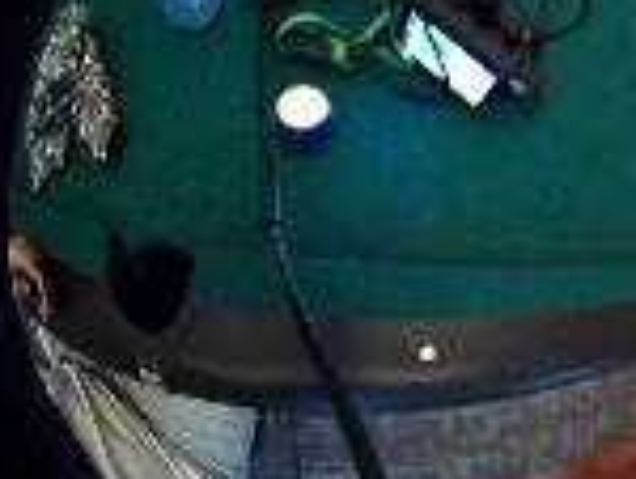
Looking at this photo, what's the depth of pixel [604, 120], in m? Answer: 0.29 meters
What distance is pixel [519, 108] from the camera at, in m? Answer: 0.31 meters
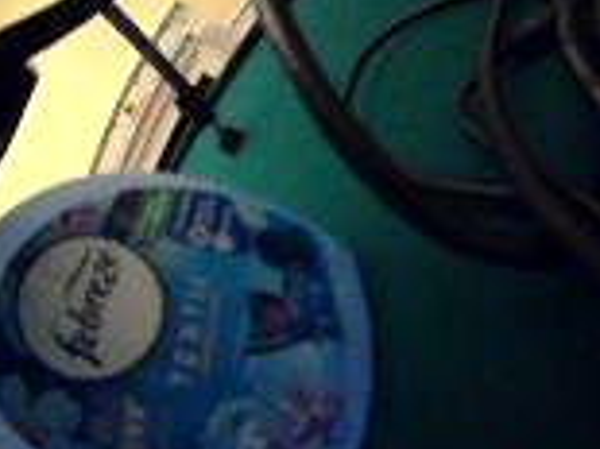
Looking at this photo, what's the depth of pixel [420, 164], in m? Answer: 0.11 meters
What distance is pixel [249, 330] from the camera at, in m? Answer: 0.07 meters
